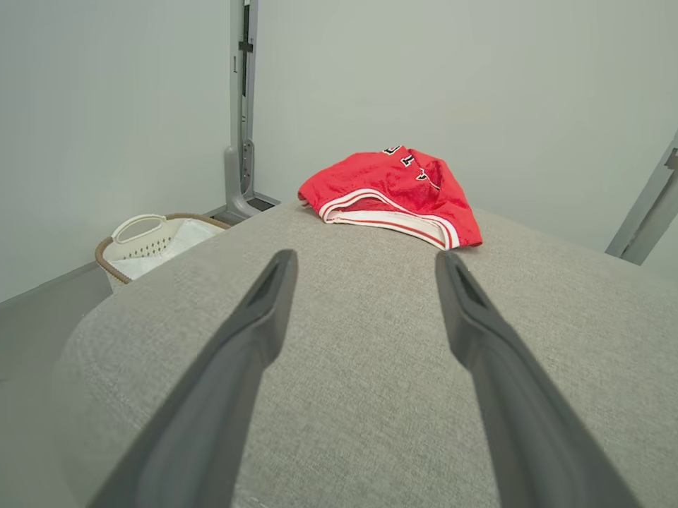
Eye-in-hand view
What is the true 3D distance from the point at 518,128 to the point at 475,25 (centimeters)?
around 22.3 centimetres

What depth does the camera see the point at 458,379 at (centimeters)?
around 24.9 centimetres

Depth of the basket from the viewer (centimeters)?
around 74.7 centimetres

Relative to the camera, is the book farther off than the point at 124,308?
The camera can't see the book from here.

